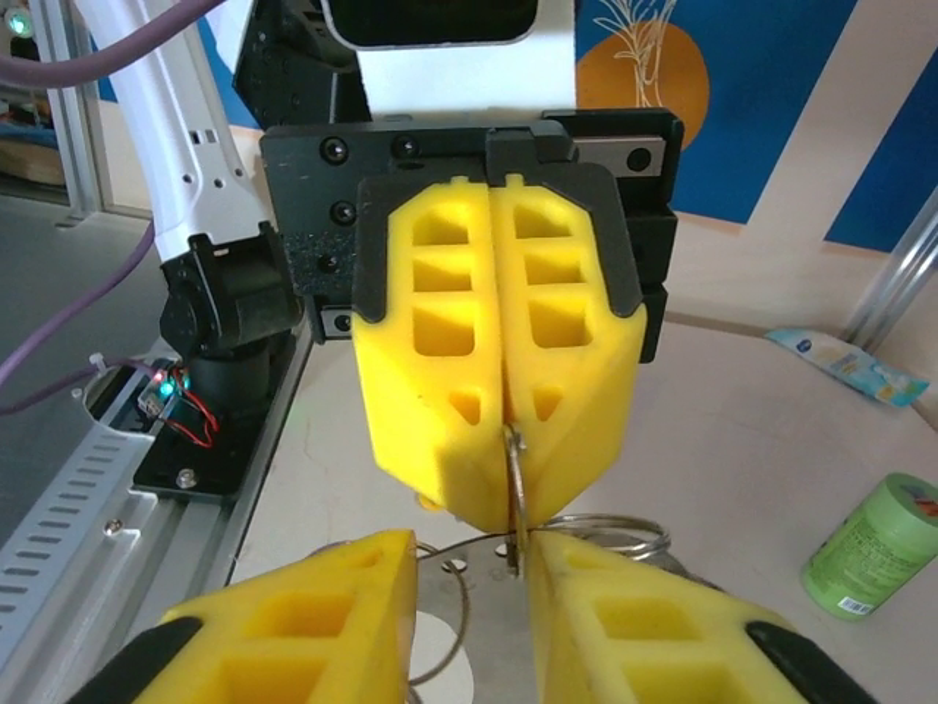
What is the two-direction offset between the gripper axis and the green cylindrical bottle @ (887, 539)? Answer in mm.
It's 271 millimeters right and 204 millimeters down.
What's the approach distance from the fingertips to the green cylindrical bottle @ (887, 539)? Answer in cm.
21.1 centimeters forward.
